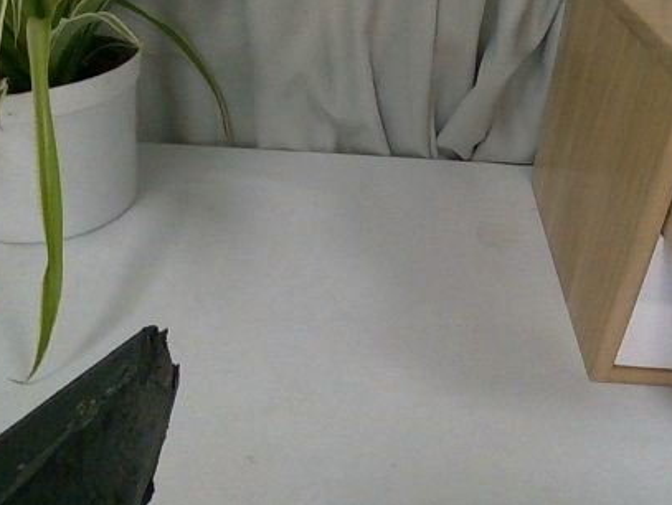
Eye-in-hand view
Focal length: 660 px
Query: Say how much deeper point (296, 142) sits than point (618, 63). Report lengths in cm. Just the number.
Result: 28
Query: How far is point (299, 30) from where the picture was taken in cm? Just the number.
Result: 61
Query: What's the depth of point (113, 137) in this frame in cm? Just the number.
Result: 53
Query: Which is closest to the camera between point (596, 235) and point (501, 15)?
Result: point (596, 235)
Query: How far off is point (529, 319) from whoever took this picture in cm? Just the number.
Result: 48
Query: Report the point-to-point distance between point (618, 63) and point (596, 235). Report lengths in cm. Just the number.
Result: 11
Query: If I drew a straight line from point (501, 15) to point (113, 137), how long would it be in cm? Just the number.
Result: 34
